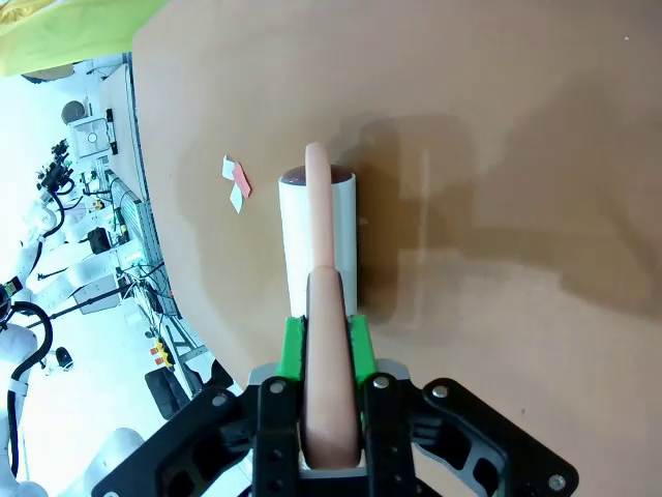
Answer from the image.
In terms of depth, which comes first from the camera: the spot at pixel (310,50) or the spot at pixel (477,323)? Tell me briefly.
The spot at pixel (477,323), it seems.
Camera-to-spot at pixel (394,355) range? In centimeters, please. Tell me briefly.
Roughly 24.1 centimetres.
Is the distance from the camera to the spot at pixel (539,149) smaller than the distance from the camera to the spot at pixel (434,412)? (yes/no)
no
